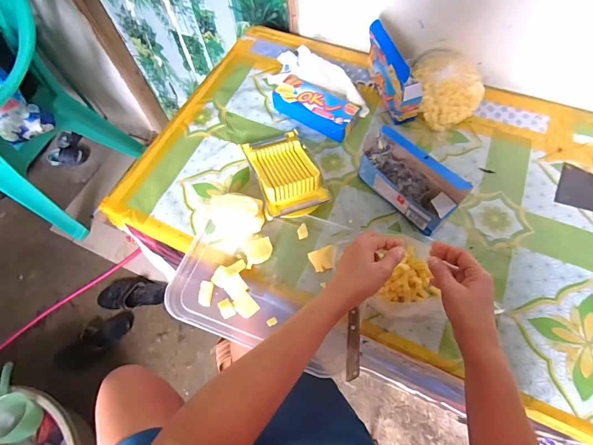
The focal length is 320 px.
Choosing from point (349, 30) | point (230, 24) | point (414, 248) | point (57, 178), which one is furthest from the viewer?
point (57, 178)

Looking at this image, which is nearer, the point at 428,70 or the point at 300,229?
the point at 300,229

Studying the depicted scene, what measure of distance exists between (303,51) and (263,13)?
0.978 ft

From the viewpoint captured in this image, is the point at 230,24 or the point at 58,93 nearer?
the point at 230,24

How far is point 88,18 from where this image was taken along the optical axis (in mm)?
1106

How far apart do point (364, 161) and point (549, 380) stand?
428 mm

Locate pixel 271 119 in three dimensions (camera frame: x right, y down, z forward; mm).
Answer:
(-54, -224, 696)

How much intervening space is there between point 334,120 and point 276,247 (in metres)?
0.28

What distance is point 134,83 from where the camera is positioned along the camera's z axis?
1382 mm

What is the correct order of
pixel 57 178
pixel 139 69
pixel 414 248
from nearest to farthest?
pixel 414 248 < pixel 139 69 < pixel 57 178

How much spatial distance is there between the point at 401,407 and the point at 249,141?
1.01m

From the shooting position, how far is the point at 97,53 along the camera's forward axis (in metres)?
1.26

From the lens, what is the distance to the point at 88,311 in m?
1.29

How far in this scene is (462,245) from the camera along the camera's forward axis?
0.56 meters

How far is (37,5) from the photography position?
3.847 feet

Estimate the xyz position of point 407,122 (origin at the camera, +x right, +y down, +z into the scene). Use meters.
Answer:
(0.232, -0.209, 0.665)

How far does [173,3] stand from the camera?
3.297 feet

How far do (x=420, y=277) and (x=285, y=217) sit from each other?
248 millimetres

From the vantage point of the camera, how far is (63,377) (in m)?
1.22

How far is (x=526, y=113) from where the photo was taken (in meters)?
0.67

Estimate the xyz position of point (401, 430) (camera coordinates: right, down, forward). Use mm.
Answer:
(349, 694, 1066)

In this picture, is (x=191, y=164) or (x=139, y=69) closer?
(x=191, y=164)

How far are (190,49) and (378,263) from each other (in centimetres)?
113.0
